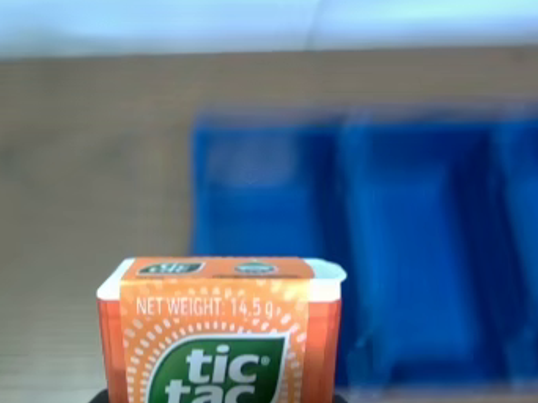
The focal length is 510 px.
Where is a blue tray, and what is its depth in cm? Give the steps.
Pixel: (499, 225)
Endpoints: (457, 118), (458, 385)
Apparent size = sqrt((458 - 457)**2 + (385 - 118)**2) = 267 px
Actual size ~ 16.7 cm
Distance = focal length * actual size / apparent size = 510 * 16.7 / 267 = 31.9 cm
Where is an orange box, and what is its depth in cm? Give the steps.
Pixel: (216, 323)
Endpoints: (109, 388), (332, 388)
Apparent size = 332 - 109 = 223 px
Actual size ~ 3.5 cm
Distance = focal length * actual size / apparent size = 510 * 3.5 / 223 = 8.0 cm
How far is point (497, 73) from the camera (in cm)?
41.8
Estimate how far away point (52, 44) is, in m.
0.417
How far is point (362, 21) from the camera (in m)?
0.401
